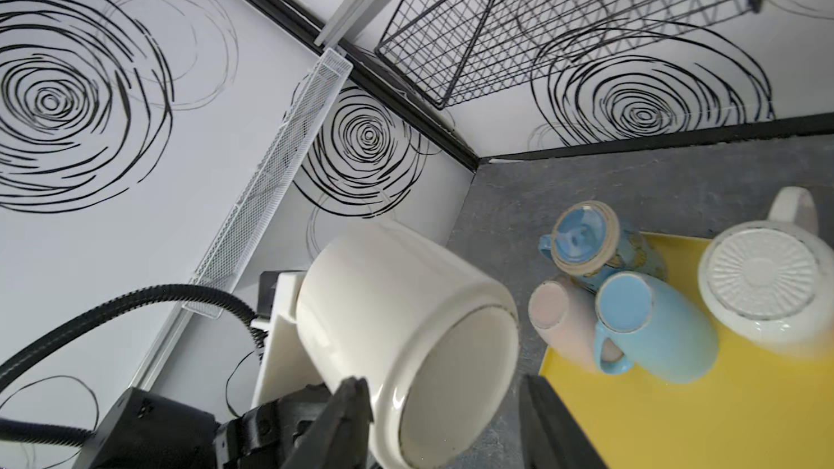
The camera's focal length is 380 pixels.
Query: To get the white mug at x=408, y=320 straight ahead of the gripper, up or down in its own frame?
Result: Down
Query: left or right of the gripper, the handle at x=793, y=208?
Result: Right
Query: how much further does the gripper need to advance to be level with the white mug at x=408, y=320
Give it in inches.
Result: Around 1.7 in
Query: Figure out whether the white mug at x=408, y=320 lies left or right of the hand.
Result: Left
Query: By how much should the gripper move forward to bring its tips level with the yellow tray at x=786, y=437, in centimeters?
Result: Around 12.1 cm
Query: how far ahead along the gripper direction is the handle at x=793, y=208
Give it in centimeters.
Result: Around 20.4 cm
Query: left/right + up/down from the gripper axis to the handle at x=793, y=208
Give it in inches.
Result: Right by 11.6 in, down by 2.8 in
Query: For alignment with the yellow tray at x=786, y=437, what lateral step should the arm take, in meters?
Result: Right by 0.284 m
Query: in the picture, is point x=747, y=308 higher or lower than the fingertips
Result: Higher
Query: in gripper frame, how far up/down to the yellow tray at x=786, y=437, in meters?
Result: Down by 0.227 m
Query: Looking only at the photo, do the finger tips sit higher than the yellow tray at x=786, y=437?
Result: Yes
